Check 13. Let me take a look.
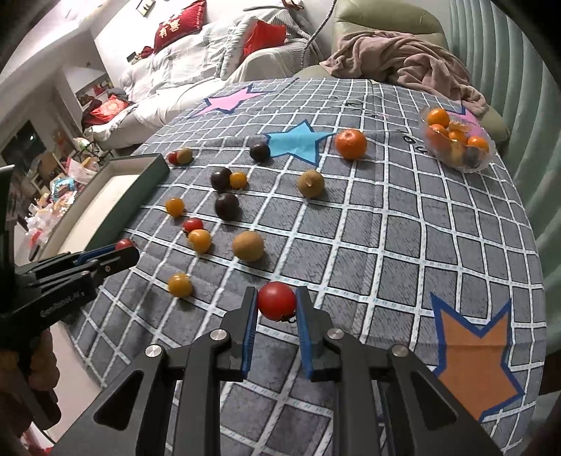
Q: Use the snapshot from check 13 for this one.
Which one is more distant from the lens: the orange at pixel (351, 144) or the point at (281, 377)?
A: The orange at pixel (351, 144)
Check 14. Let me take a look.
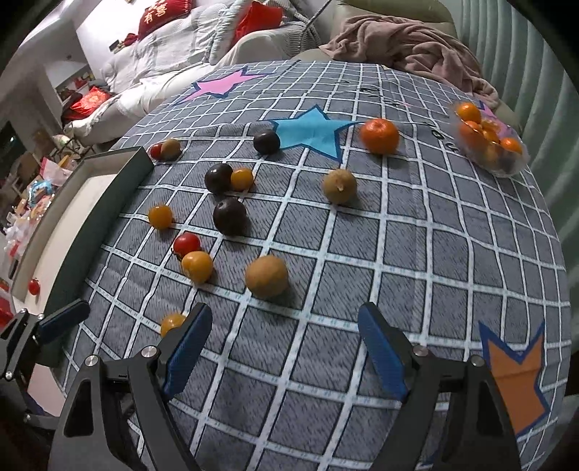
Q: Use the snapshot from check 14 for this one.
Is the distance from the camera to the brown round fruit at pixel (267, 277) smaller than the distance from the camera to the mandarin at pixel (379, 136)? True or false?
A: True
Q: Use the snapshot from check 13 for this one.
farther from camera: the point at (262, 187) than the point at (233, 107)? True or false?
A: False
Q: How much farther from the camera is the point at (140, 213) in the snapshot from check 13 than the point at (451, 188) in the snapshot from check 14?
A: 9.5 centimeters
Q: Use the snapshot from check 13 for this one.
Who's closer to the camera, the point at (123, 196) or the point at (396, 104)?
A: The point at (123, 196)
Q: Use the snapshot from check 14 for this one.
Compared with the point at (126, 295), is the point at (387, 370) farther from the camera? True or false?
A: False
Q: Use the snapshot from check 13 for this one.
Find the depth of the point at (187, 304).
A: 16.9 centimeters
